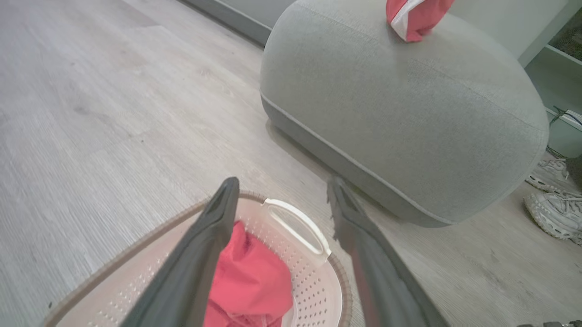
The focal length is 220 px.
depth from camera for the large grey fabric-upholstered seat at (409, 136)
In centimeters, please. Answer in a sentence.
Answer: It's about 40.9 cm away.
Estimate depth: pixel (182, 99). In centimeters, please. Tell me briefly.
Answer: 69.8 cm, roughly.
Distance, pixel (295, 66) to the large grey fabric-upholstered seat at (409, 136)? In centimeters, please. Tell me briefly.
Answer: 27.7 cm or so.
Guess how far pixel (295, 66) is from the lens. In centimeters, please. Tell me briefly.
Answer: 49.1 cm, roughly.
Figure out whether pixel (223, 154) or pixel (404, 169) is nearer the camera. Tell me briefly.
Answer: Pixel (404, 169), I think.
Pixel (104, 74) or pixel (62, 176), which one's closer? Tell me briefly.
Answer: Going with pixel (62, 176).
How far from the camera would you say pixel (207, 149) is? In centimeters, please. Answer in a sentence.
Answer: I'd say 58.6 cm.
